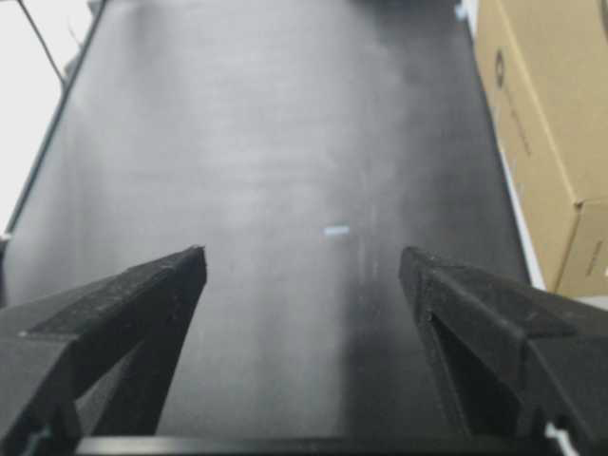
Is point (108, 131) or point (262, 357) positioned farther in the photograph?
point (108, 131)

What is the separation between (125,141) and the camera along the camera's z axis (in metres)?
0.559

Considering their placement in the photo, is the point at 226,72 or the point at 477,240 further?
the point at 226,72

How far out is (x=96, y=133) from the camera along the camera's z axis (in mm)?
571

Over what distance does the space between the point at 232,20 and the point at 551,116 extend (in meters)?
0.429

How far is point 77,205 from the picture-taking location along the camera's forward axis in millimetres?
516

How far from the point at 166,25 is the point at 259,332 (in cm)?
40.3

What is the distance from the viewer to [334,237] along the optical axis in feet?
1.497

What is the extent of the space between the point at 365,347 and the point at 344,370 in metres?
0.021

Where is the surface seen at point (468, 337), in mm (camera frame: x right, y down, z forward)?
(32, 19, 116)

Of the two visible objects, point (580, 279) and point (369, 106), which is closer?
point (580, 279)

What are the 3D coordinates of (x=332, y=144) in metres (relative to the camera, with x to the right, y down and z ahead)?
(0.027, -0.077, 0.517)

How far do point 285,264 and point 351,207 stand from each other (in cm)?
7.0

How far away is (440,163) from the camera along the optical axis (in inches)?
19.14

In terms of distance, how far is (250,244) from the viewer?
0.463m

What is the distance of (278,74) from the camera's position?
1.924 ft

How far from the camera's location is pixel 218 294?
43.9 cm

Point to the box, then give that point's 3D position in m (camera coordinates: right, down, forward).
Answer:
[551, 124], at (0.127, -0.057, 0.313)
